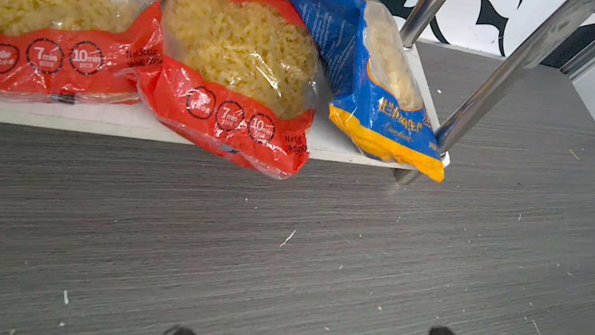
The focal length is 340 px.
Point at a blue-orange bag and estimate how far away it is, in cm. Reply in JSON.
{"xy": [359, 42], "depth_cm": 27.3}
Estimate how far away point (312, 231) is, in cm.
36.2
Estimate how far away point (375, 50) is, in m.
0.284
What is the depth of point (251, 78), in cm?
28.1
